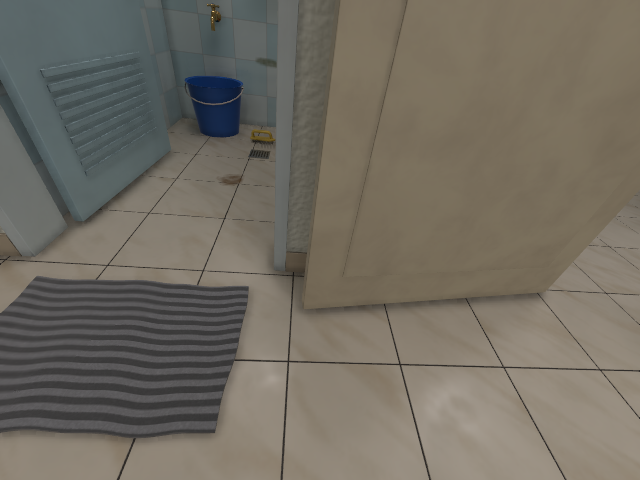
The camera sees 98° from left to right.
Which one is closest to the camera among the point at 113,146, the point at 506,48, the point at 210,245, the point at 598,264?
the point at 506,48

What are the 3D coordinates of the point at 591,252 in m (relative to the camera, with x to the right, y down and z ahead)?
(1.251, 0.058, 1.295)

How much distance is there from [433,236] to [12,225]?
1.206 meters

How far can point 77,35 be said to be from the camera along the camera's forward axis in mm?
933

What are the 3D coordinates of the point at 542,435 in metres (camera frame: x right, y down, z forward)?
(0.524, 0.460, 0.661)

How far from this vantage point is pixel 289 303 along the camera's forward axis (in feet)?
2.873

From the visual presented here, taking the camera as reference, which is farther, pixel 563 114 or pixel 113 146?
pixel 113 146

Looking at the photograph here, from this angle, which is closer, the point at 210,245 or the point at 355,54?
the point at 355,54

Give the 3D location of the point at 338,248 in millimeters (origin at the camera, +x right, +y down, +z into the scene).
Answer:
(47, 22, 712)

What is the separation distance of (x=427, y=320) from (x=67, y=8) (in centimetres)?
150.3

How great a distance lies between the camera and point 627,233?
1.475m

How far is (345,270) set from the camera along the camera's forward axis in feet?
2.504

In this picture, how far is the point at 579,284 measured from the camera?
1106 millimetres

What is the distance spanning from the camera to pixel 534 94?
53.8cm

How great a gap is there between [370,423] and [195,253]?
760 millimetres

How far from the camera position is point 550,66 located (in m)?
0.510

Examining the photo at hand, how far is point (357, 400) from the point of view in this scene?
675 millimetres

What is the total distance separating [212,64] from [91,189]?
4.235 feet

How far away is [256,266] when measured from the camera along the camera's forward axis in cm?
98.4

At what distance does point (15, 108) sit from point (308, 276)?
3.154 ft

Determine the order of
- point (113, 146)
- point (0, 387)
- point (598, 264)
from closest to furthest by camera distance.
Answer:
1. point (0, 387)
2. point (113, 146)
3. point (598, 264)

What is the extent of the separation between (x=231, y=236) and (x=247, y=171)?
1.874 feet

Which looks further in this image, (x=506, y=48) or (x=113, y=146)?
(x=113, y=146)
